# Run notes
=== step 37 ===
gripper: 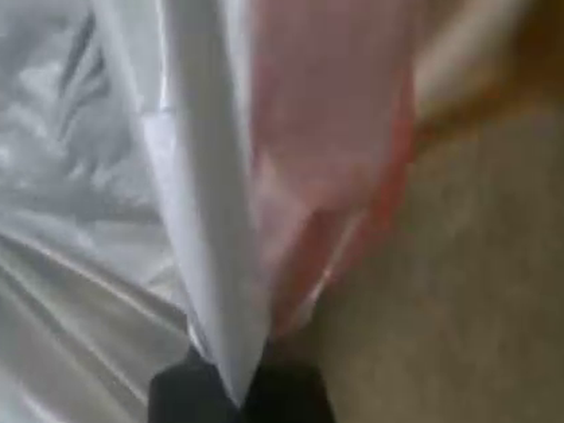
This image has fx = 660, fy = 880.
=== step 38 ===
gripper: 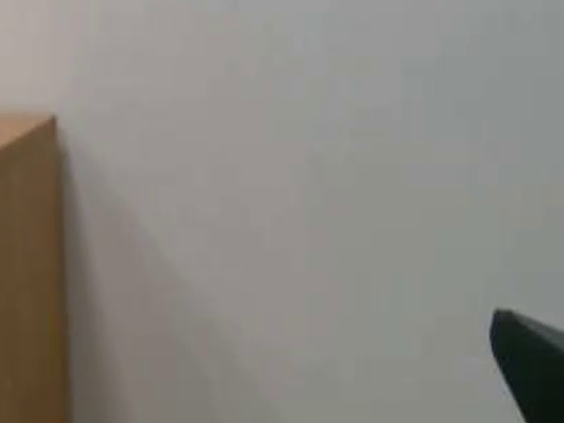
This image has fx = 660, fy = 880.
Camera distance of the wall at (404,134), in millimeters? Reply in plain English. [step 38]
The camera is 691 millimeters from the wall at (404,134).
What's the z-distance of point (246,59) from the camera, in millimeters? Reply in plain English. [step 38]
Estimated at 677 millimeters.
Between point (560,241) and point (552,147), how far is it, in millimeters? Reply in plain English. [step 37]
66 millimeters or so.
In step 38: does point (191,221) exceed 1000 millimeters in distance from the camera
no
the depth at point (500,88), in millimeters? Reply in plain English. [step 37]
Looks like 627 millimeters.
